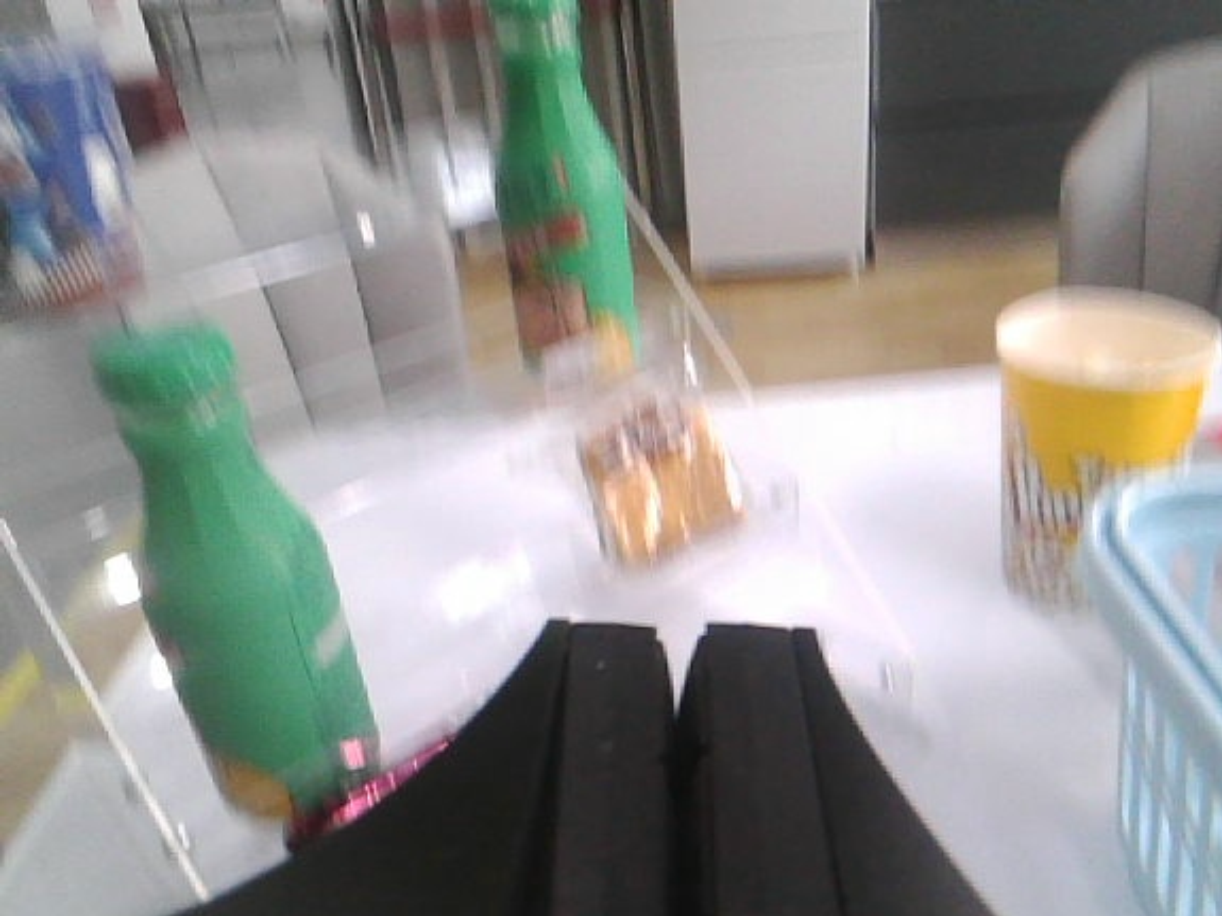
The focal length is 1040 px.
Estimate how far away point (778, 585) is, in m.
0.706
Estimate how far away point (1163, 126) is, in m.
1.541
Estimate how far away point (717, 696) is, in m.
0.098
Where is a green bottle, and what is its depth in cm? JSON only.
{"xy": [239, 583], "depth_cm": 36.7}
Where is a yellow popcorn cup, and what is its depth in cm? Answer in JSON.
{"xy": [1065, 372], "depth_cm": 55.7}
